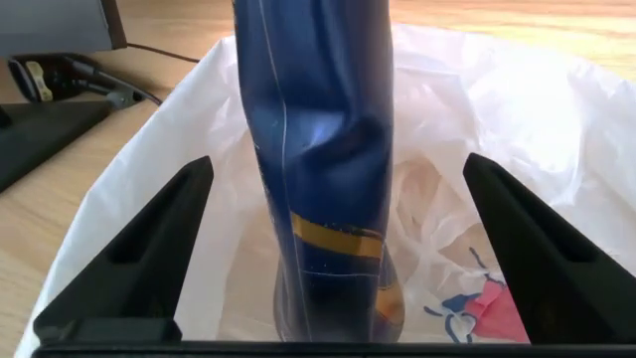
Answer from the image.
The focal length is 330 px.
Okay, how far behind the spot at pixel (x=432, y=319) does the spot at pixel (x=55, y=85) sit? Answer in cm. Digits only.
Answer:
25.5
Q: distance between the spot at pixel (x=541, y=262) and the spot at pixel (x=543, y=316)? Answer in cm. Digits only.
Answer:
1.3
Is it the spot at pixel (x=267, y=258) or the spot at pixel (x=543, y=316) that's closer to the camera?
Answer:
spot at pixel (x=543, y=316)
